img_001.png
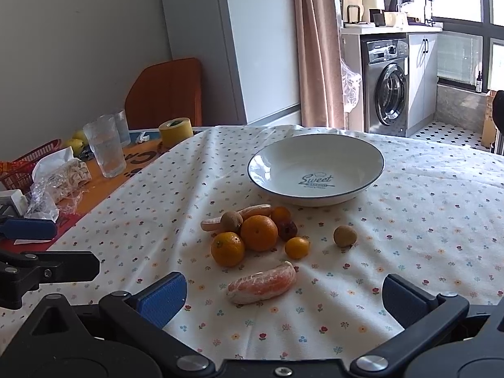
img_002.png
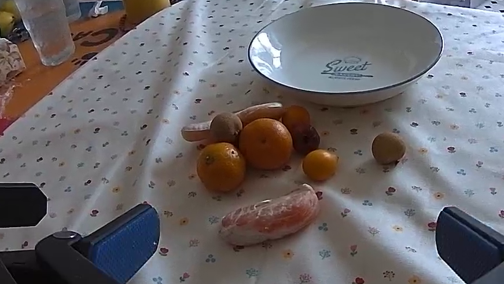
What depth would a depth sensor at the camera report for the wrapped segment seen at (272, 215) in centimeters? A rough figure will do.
29 centimeters
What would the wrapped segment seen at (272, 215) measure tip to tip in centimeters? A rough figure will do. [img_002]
7 centimeters
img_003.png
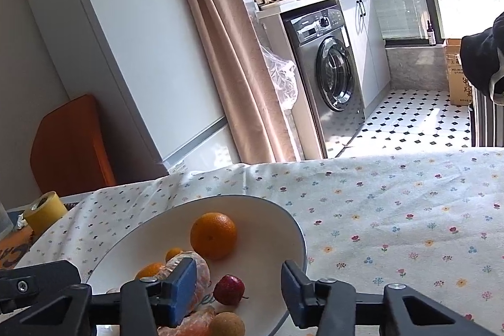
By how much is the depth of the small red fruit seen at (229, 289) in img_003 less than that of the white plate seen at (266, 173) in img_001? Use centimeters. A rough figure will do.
25 centimeters
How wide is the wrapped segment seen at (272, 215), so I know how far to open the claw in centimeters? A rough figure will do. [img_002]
3 centimeters
